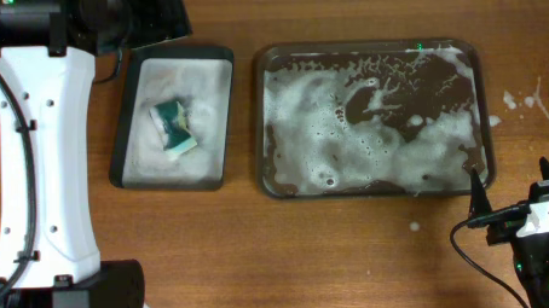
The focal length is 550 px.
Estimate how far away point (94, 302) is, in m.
0.41
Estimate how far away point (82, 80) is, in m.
0.44
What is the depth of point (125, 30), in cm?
55.7
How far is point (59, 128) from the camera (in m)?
0.41
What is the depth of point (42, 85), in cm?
41.1
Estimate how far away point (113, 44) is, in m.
0.56
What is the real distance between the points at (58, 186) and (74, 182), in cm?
1.9
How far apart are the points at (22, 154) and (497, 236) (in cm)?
54.6
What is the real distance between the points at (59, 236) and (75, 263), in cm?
2.4
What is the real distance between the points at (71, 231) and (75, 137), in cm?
7.3
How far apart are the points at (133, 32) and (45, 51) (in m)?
0.18
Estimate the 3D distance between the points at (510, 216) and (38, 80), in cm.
55.3
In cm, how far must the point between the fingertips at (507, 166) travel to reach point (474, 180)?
5.8
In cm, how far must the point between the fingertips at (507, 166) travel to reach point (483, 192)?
6.9
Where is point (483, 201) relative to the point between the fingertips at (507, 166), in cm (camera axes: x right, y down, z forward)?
-4.8, 4.1, -5.2
